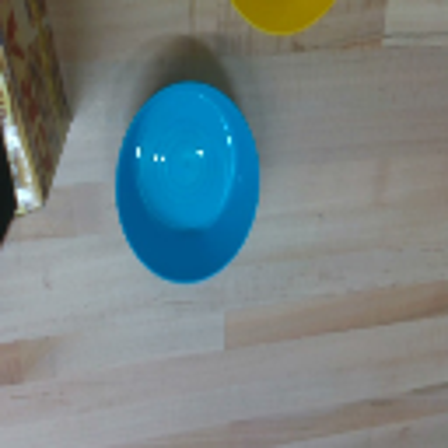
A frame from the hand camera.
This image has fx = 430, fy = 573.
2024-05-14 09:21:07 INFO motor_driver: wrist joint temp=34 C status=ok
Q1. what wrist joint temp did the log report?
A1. 34 C

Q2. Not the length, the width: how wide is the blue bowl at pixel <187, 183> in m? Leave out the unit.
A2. 0.124

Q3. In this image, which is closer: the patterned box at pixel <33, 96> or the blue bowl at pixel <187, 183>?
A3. patterned box

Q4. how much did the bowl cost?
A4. Can't tell from the photo.

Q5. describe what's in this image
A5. A top-down view of a light wood surface with a blue oval bowl, part of a yellow object at the top edge and a patterned box-like item at the left.

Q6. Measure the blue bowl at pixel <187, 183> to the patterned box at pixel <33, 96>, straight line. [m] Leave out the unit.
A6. 0.160

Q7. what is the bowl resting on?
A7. It's on a light wood-grain surface.

